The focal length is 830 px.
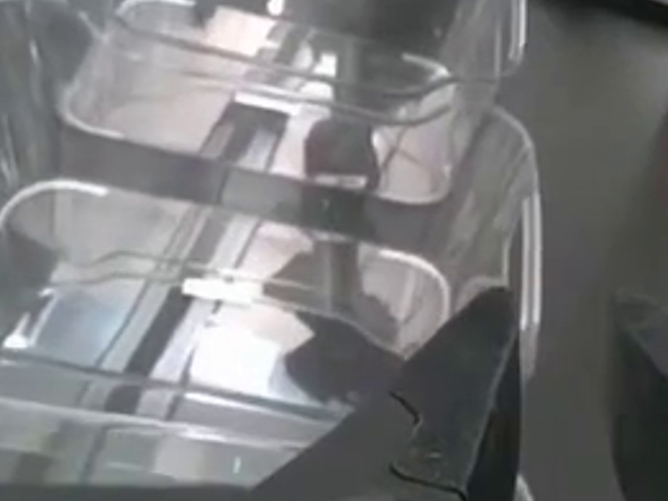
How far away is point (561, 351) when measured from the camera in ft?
1.403

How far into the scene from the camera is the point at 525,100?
571mm

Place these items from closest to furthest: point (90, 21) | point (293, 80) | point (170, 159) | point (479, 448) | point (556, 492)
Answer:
point (479, 448) → point (556, 492) → point (90, 21) → point (170, 159) → point (293, 80)

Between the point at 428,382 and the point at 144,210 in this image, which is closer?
the point at 428,382

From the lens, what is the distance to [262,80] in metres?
0.530

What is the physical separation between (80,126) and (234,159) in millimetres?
80

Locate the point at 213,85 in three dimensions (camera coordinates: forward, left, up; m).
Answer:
(0.519, 0.070, 0.101)

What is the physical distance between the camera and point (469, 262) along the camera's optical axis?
44.0 cm

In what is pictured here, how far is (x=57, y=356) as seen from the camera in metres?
0.393

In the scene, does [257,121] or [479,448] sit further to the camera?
[257,121]

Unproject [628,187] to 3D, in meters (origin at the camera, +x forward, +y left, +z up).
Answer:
(0.528, -0.195, 0.041)

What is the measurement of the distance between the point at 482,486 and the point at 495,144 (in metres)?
0.350

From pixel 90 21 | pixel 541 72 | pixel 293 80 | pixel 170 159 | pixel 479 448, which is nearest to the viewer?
pixel 479 448

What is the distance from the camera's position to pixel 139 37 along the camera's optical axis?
532 mm

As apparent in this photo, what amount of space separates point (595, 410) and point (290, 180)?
20.9 centimetres

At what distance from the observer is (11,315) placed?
1.324ft

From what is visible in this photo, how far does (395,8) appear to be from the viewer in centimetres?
58.9

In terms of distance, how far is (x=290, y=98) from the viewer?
20.61 inches

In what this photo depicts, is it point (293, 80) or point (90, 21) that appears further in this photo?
point (293, 80)

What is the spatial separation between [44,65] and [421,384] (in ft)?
1.276

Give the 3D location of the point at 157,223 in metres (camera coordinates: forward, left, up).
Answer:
(0.447, 0.087, 0.015)

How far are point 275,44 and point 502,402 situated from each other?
50.0cm

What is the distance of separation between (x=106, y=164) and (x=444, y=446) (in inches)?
16.63
